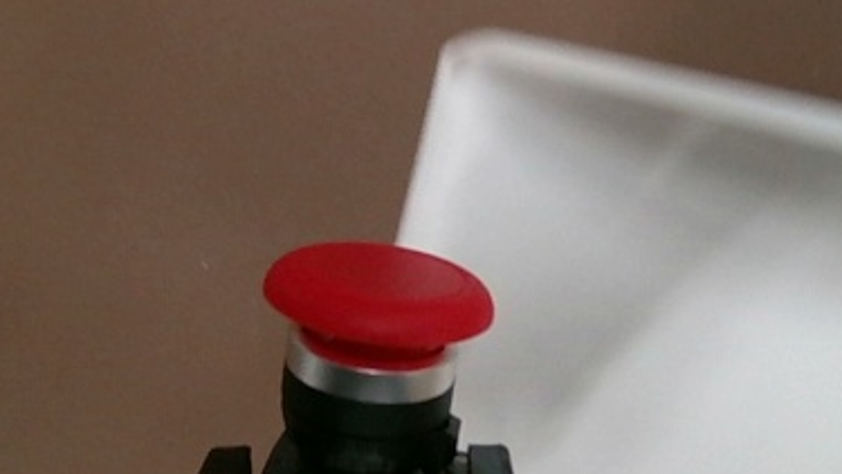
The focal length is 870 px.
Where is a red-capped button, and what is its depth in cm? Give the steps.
Position in the image: (396, 299)
Endpoints: (278, 262), (482, 330)
Size in the image = sqrt((482 - 278)^2 + (330 - 262)^2) = 215 px
Real size ≈ 3.6 cm
Distance from the camera = focal length * real size / size in the image = 870 * 3.6 / 215 = 14.6 cm
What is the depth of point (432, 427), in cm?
14.4
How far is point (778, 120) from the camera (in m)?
0.320
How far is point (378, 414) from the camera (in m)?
0.138
